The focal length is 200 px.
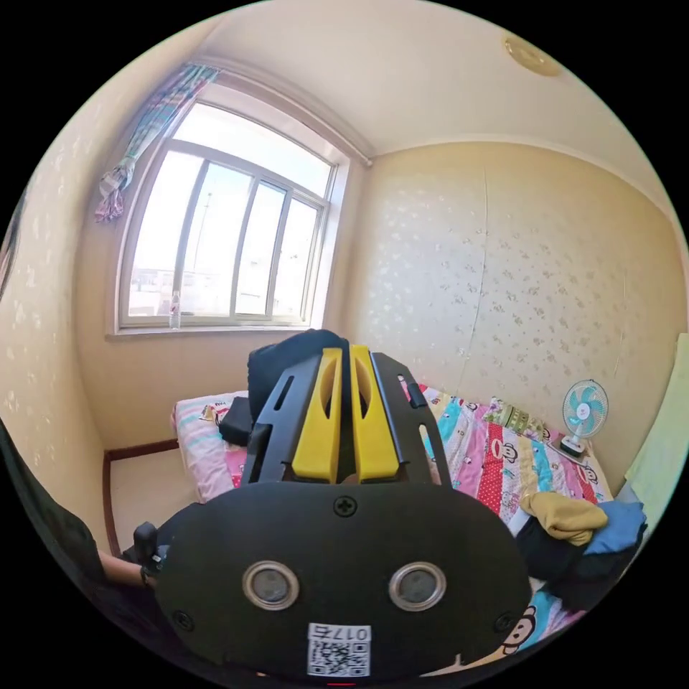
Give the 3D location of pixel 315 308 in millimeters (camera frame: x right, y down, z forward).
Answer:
(-310, -441, 2063)

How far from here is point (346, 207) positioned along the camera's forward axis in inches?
70.73

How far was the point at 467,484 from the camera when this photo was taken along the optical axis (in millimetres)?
647

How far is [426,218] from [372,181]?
0.847 m

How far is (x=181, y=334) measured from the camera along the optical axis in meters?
1.075

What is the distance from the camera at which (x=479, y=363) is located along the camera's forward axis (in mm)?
1425

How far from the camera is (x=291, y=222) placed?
1.649 meters

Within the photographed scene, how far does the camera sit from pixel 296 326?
183.4cm

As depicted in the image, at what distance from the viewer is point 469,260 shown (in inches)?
54.95

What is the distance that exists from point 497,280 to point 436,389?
1054 millimetres

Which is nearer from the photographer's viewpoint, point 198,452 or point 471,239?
point 198,452

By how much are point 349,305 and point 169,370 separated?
1777mm

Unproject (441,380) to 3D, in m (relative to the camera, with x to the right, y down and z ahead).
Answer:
(0.845, 0.258, 1.625)

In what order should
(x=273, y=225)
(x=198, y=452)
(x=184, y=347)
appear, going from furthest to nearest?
(x=273, y=225)
(x=184, y=347)
(x=198, y=452)

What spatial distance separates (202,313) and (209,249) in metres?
0.482

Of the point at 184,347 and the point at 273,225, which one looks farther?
the point at 273,225

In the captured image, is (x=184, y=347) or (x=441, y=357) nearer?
(x=184, y=347)

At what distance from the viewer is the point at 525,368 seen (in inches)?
46.98

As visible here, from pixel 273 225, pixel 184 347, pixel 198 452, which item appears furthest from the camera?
pixel 273 225

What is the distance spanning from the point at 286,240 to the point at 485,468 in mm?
2232

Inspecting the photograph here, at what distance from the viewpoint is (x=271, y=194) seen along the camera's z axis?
1.393 m

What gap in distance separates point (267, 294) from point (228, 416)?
1.197 meters

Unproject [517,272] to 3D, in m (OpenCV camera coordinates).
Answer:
(1.356, -0.619, 1.161)
